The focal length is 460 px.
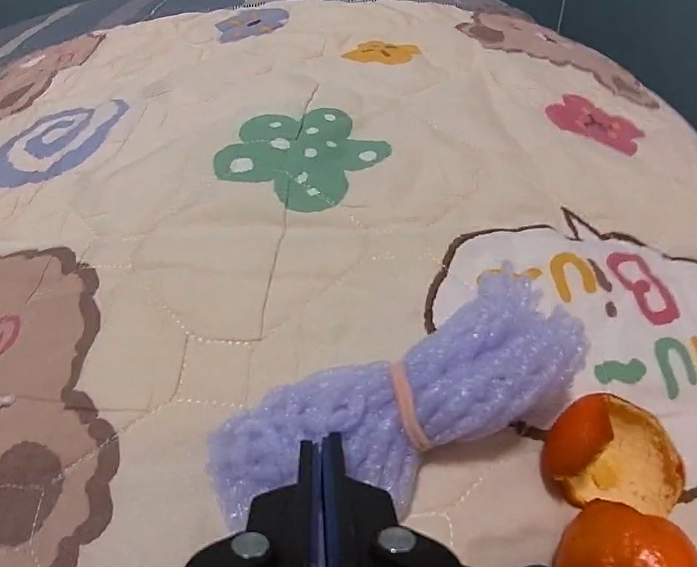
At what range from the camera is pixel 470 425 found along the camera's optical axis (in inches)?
4.57

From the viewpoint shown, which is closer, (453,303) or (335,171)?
(453,303)

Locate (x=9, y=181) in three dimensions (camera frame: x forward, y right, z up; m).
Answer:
(0.246, -0.229, 0.078)

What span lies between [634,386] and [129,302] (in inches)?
8.33

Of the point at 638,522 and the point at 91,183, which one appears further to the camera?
the point at 91,183

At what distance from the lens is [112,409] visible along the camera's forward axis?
0.14 m

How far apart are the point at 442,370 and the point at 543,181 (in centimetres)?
17.2

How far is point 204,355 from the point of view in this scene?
16.3 cm

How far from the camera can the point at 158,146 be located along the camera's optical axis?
0.26 meters

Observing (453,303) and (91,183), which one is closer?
(453,303)

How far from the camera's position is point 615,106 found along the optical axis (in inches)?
12.71

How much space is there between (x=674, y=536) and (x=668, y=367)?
0.287 ft

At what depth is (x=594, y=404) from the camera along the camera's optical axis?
128mm

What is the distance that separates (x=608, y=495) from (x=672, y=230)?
0.18 m

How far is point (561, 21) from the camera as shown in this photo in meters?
1.25

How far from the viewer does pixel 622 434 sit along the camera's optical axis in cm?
12.7

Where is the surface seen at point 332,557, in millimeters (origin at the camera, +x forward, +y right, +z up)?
(74, -2, -51)

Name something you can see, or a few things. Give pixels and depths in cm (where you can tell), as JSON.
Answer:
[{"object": "purple foam net", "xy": [393, 411]}, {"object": "bed quilt", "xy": [181, 296], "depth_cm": 18.1}]
